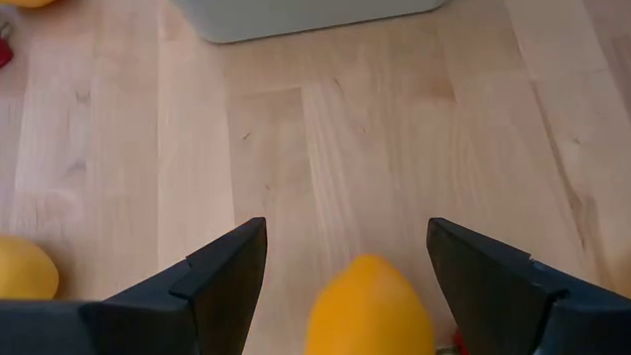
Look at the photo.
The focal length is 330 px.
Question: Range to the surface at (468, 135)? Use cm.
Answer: around 18.9 centimetres

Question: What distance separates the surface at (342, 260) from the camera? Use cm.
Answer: around 17.8 centimetres

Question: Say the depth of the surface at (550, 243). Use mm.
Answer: around 171 millimetres

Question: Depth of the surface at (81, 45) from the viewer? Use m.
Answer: around 0.228 metres

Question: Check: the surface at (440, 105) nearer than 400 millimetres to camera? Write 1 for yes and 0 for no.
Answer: 1

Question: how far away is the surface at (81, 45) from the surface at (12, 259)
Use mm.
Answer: around 148 millimetres

